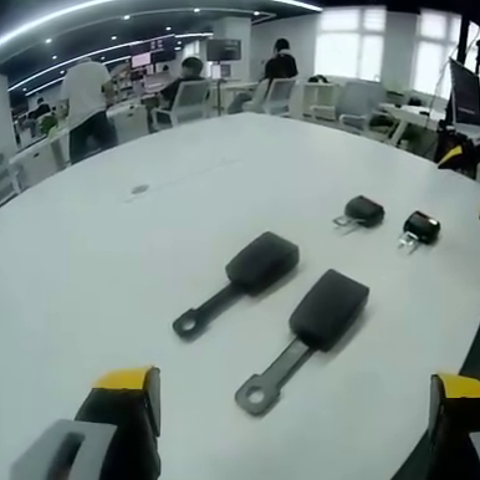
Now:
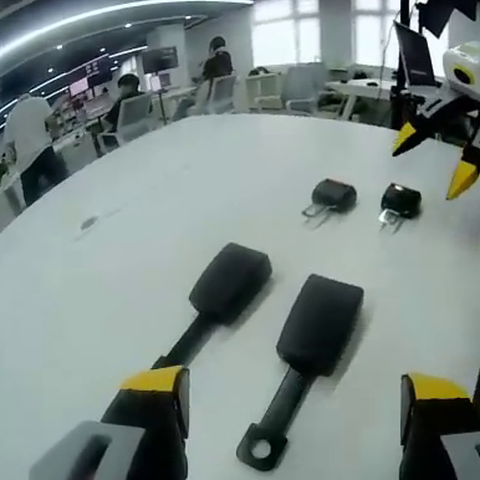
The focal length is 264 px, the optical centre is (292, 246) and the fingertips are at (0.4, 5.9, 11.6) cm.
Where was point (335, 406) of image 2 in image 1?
[328, 376]
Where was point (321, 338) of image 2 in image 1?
[326, 321]
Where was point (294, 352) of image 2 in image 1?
[303, 324]
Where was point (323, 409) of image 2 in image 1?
[317, 377]
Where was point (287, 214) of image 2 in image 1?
[321, 219]
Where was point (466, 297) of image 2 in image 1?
[460, 318]
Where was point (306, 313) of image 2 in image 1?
[319, 299]
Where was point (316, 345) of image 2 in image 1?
[322, 322]
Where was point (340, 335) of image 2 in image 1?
[342, 319]
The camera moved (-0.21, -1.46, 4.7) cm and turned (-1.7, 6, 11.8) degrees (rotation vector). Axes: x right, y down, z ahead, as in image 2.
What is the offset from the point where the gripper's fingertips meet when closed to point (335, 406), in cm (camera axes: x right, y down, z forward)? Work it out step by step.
In image 1: (328, 376)
Lens distortion: too large to triangulate
Depth by eye ≈ 15.7 cm
Right of the camera ≈ 3.0 cm
Down from the camera ≈ 11.0 cm
Offset = (right, down, depth) − fingertips = (3.0, 11.0, 15.7) − (0.4, 5.9, 11.6) = (2.6, 5.1, 4.1) cm
Between the fingers? no
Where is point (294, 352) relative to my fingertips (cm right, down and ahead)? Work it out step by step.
In image 1: (303, 324)
Lens distortion: too large to triangulate
Depth by eye ≈ 17.0 cm
Right of the camera ≈ 0.1 cm
Down from the camera ≈ 7.2 cm
Offset = (right, down, depth) − fingertips = (0.1, 7.2, 17.0) − (0.4, 5.9, 11.6) = (-0.3, 1.3, 5.4) cm
Between the fingers? no
